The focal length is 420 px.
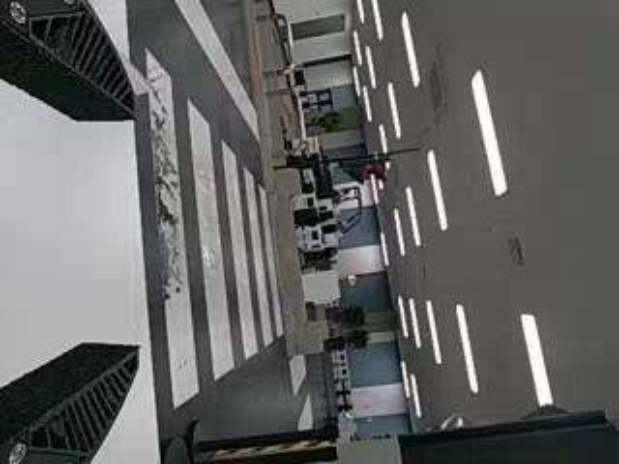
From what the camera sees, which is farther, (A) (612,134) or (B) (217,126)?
(B) (217,126)

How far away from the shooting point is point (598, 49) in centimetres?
249.8

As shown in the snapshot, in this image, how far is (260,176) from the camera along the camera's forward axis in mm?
6485

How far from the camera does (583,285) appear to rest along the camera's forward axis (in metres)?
3.014

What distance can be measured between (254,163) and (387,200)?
6943 mm

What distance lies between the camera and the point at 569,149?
115.58 inches

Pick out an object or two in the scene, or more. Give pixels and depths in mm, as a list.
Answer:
- grey ceiling [573,223]: 3012 mm

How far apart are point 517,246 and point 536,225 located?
18.74 inches

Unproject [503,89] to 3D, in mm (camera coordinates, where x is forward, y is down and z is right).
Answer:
(3828, -1283, 1744)

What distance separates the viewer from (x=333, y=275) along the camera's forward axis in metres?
9.116

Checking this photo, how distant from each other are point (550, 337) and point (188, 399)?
9.737 feet

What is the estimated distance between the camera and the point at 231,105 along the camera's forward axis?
504.9 centimetres

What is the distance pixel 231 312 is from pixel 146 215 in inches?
68.23

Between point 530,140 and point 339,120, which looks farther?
point 339,120

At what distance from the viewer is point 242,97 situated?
5.974 m

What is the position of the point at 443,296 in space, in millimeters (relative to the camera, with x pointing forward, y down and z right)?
(7306, 1111, 2295)

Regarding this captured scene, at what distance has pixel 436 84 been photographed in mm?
5973

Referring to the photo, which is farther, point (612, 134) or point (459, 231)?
point (459, 231)
